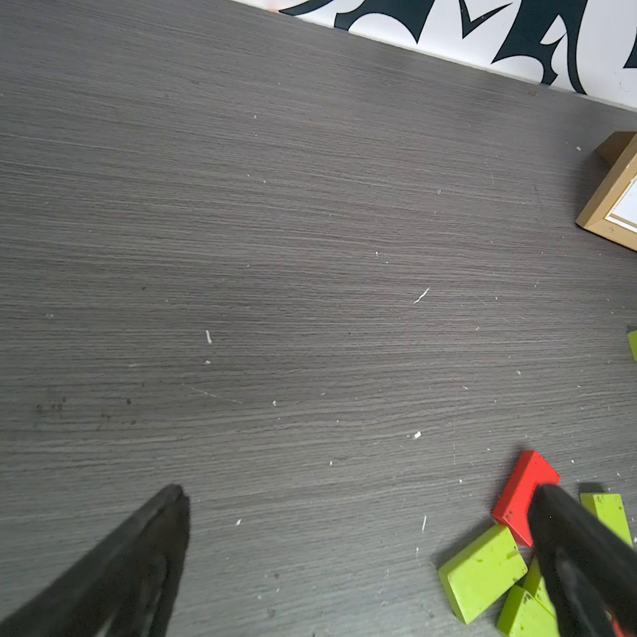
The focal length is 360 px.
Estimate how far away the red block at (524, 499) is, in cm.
27.0
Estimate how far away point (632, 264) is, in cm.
43.9
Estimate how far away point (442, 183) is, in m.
0.399
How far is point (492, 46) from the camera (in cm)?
51.7
